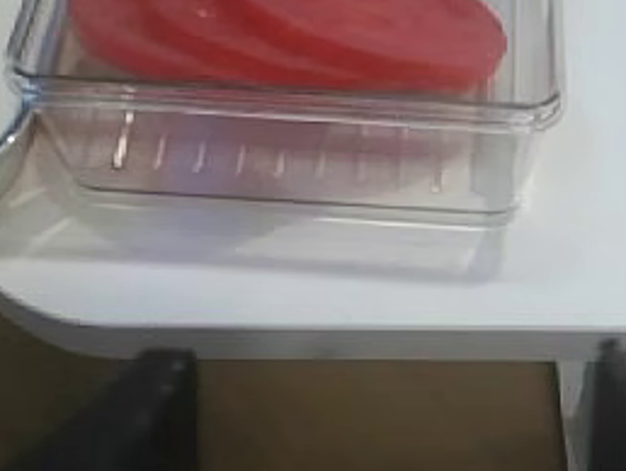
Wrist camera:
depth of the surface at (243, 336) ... 12.0 in.
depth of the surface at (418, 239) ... 12.4 in.
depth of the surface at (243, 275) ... 12.2 in.
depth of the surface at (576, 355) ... 12.2 in.
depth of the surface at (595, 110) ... 13.3 in.
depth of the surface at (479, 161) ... 12.2 in.
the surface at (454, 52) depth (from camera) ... 12.2 in.
